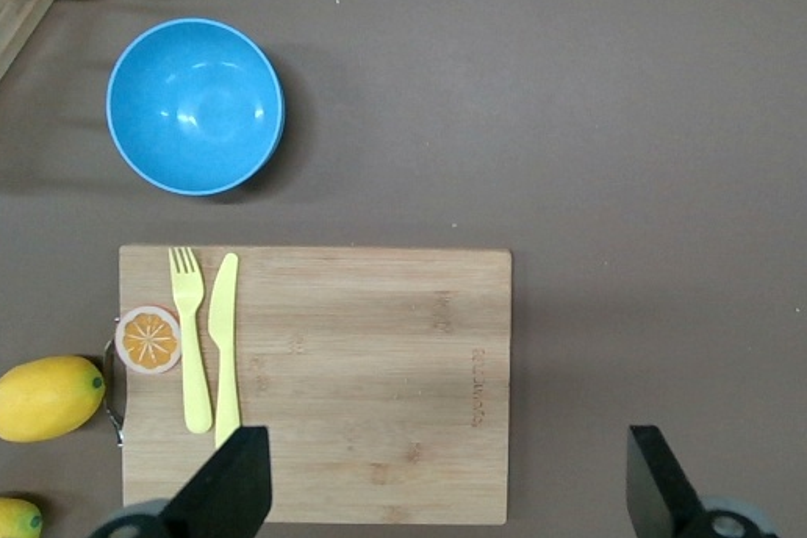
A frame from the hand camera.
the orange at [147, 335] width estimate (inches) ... 2
